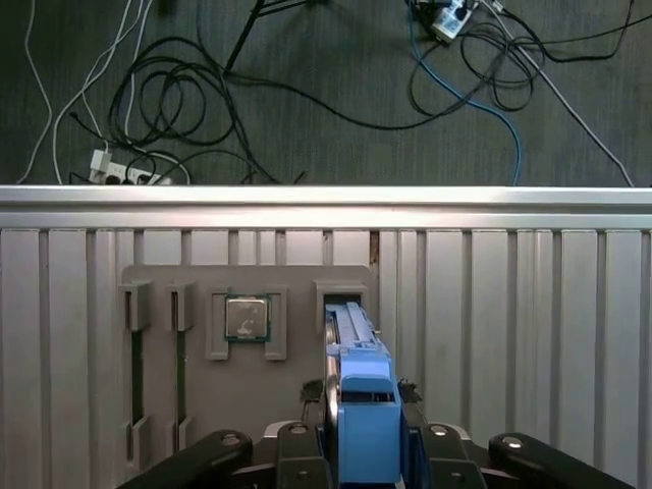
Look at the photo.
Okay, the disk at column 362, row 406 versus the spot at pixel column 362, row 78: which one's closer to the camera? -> the disk at column 362, row 406
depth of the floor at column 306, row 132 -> about 117.9 cm
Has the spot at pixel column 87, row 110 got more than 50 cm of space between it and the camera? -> yes
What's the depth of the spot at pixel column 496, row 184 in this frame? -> about 120.2 cm
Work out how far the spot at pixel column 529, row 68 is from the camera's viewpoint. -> about 119.1 cm
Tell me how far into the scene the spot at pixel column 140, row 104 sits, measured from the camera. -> about 116.8 cm
